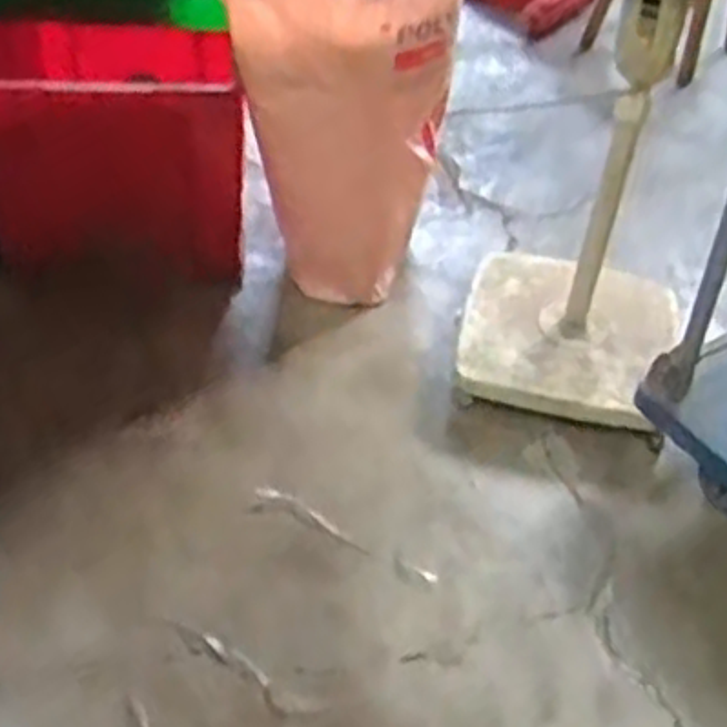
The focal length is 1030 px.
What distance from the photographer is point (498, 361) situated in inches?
65.54

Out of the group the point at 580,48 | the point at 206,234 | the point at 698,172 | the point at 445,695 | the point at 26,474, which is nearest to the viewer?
the point at 445,695

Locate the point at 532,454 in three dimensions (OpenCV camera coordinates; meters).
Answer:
(0.262, 0.141, 1.586)

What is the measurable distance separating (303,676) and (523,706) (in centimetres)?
27.6

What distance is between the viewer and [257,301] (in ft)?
6.037

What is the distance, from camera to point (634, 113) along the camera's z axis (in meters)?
1.461

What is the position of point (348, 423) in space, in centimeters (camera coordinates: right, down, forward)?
(-2.2, 9.3, 158.4)

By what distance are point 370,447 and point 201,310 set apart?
17.25 inches

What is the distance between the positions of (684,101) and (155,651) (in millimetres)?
2122

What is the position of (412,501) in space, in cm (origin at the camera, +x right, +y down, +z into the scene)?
(7.1, 20.0, 148.3)

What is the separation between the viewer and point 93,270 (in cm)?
170.0

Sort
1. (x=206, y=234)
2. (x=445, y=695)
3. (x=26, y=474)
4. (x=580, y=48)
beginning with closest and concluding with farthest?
(x=445, y=695) < (x=26, y=474) < (x=206, y=234) < (x=580, y=48)

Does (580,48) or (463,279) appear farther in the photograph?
(580,48)

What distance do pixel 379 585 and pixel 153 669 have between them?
31.0 cm

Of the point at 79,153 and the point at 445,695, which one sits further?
the point at 79,153

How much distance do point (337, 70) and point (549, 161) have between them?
0.814 meters

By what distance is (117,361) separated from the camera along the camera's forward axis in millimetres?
1685

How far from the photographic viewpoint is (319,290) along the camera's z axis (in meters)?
1.832

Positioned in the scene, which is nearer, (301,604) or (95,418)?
(301,604)

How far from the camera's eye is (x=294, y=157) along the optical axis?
1704mm

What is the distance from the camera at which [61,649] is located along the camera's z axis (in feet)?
4.256

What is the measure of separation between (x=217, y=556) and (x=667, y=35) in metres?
0.932

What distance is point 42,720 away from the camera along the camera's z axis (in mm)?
1217
